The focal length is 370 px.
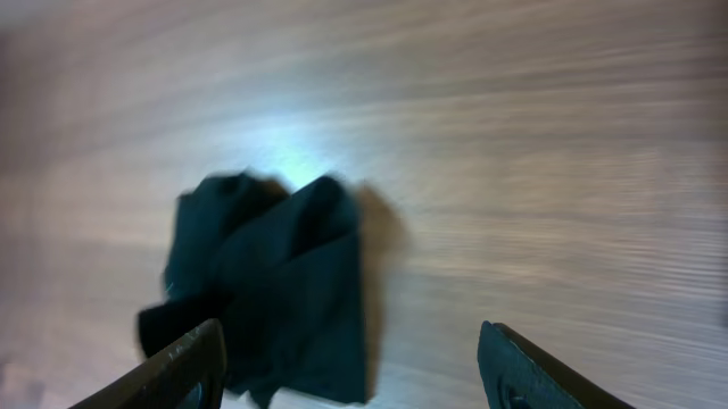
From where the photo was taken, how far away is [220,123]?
0.430 meters

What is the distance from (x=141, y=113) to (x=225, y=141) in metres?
0.165

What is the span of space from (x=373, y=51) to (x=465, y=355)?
28.1 cm

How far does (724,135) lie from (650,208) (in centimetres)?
6.1

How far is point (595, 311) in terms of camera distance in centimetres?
26.1

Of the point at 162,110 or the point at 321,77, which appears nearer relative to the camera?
the point at 321,77

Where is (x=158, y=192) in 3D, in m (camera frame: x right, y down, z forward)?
(-0.259, -0.014, 0.471)

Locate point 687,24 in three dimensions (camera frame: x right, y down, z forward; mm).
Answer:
(221, -121, 248)

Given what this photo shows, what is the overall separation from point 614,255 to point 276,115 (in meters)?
0.329

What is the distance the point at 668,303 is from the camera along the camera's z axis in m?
0.244

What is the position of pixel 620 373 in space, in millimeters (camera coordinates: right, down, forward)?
(180, 118, 253)

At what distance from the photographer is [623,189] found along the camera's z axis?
0.847ft

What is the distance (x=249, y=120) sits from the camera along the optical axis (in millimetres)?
411

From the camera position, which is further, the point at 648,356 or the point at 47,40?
the point at 47,40

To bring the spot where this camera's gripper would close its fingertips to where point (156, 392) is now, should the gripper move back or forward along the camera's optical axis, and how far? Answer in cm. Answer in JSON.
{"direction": "back", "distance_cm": 3.3}

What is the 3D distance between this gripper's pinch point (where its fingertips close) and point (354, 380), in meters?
0.261

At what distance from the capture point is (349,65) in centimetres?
35.9

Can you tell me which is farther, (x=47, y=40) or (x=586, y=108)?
(x=47, y=40)

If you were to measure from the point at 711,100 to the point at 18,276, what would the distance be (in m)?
0.905

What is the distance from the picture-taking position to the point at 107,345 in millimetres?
501

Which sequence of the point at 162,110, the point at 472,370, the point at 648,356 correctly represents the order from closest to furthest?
1. the point at 648,356
2. the point at 472,370
3. the point at 162,110

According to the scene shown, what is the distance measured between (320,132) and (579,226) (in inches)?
9.50

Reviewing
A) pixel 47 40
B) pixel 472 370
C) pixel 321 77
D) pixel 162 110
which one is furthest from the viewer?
pixel 47 40

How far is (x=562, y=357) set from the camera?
10.58 inches

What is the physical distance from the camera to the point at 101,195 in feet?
1.718

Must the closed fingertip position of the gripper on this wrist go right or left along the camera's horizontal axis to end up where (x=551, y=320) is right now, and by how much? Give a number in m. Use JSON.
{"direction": "right", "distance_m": 0.142}

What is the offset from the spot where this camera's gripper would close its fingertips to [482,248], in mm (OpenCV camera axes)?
(99, 1, 202)
